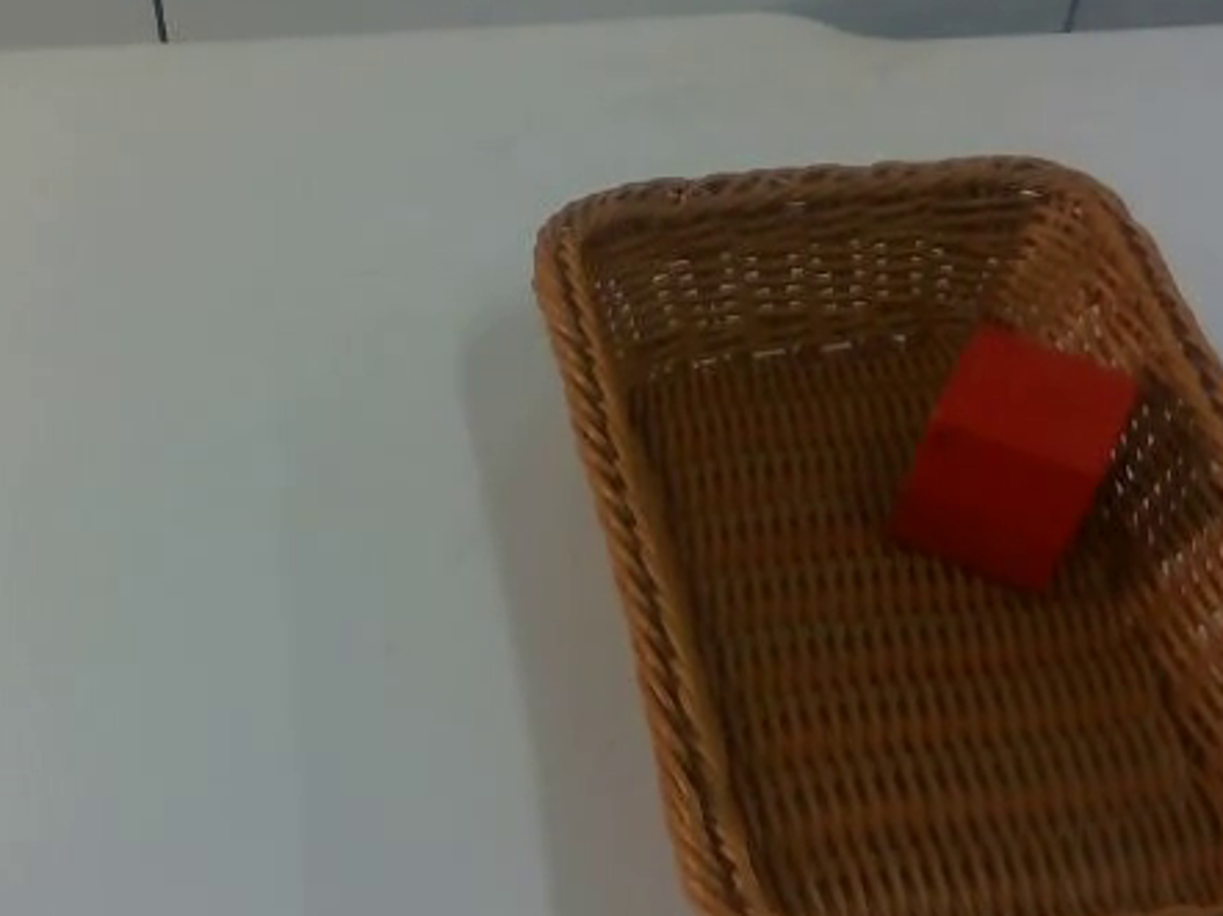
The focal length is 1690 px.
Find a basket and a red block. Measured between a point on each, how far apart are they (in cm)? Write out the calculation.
Basket: at (947, 787), depth ≈ 47.8 cm
Red block: at (1027, 424), depth ≈ 49.1 cm
Gap in the image plane ≈ 10.7 cm
Depth gap = 49.1 - 47.8 = 1.3 cm
Distance = sqrt(gap in the image plane^2 + depth gap^2) = sqrt(10.7^2 + 1.3^2) = 10.8 cm
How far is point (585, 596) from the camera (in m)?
0.54
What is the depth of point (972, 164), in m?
0.58
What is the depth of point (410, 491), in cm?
57.2
